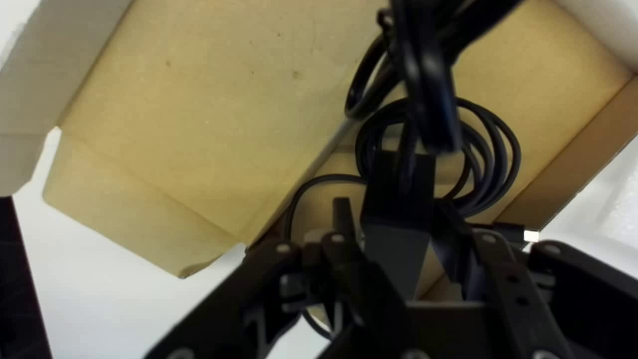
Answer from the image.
Along the viewing direction, how far away is the power pack at (396, 244) in millimetres?
Answer: About 148 mm
Which one's nearer, the spot at (623, 42) or the spot at (300, 330)?
Answer: The spot at (623, 42)
Is it the spot at (337, 227) or the spot at (456, 298) that's farther from the camera?
Answer: The spot at (456, 298)
What's the z-distance of the spot at (482, 109) from the camera in millimetres?
Answer: About 203 mm
What's the distance from my viewpoint to the spot at (40, 166) in millimetres?
Answer: About 265 mm
